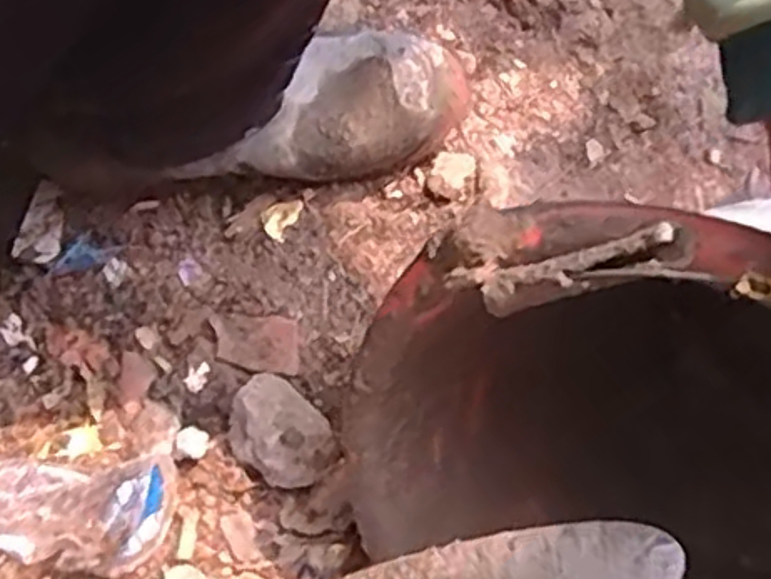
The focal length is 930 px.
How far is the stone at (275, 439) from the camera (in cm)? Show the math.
Endpoints: (235, 393), (323, 477)
Real span ≈ 6.8 cm
Apparent span = √((323 - 235)² + (477 - 393)²) = 122 px
Distance = focal length · real span / apparent span = 930 · 6.8 / 122 = 51.8 cm
